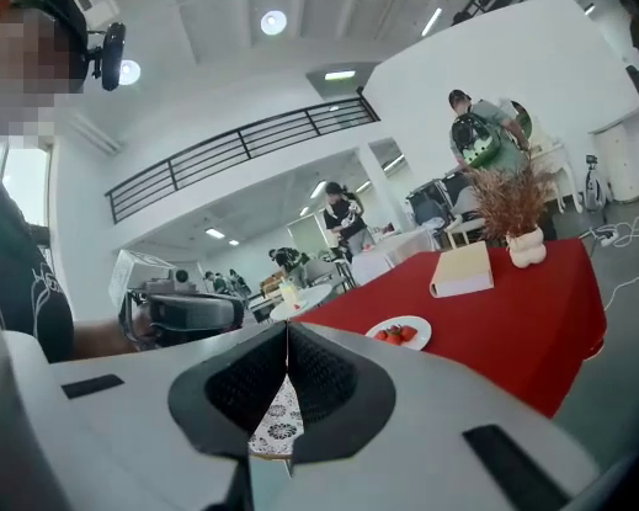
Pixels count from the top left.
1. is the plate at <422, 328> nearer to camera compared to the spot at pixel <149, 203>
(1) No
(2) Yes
(2) Yes
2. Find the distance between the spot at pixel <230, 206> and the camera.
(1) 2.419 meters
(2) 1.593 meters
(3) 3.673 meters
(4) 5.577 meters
(3) 3.673 meters
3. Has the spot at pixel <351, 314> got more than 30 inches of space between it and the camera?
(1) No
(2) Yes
(1) No
